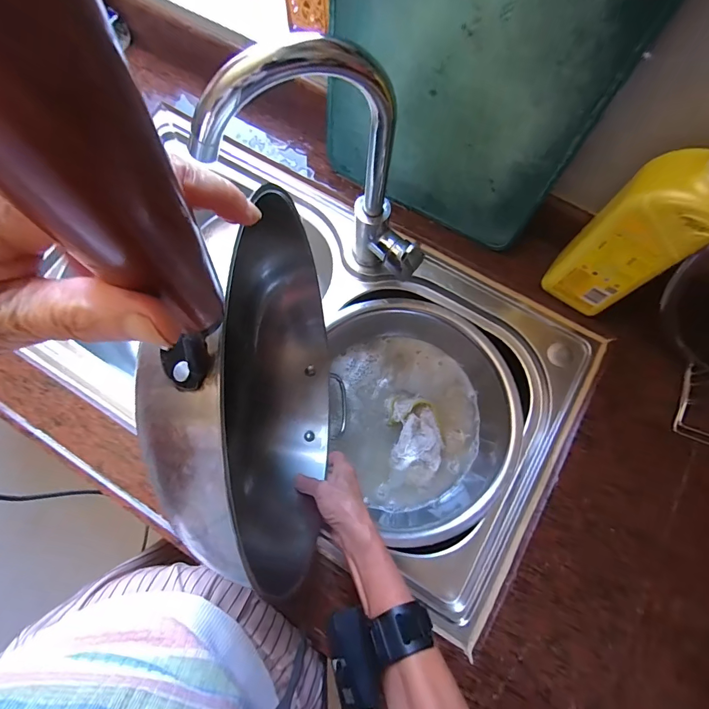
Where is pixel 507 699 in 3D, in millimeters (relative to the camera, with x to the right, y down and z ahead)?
(162, 365, 410)

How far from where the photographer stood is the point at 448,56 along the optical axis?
1.295ft

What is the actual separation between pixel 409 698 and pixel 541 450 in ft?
1.017

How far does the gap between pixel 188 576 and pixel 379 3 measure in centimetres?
60.1

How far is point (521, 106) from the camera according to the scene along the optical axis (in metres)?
0.399

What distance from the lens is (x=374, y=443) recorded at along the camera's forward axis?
1.913ft

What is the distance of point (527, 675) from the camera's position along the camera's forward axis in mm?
413

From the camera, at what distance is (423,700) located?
0.306 meters

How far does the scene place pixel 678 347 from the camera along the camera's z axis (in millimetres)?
509

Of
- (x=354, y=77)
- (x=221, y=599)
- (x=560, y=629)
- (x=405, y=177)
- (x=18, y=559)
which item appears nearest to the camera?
(x=354, y=77)

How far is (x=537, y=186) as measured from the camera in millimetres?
447

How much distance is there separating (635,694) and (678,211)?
492mm

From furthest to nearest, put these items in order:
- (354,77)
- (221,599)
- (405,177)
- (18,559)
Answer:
(18,559) → (405,177) → (221,599) → (354,77)

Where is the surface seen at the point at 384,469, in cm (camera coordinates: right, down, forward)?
(4.5, 17.1, 57.9)

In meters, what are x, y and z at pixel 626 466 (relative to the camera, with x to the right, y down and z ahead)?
(0.331, 0.137, 0.473)

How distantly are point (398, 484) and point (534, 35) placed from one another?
523 millimetres

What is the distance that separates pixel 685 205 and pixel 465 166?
0.754 feet

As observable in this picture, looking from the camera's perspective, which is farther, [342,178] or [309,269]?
[342,178]

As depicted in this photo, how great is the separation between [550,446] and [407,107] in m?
0.452

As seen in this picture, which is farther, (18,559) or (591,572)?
(18,559)

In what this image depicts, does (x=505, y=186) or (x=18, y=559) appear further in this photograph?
(x=18, y=559)

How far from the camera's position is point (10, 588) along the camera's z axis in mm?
1613

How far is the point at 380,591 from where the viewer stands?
36.0 cm
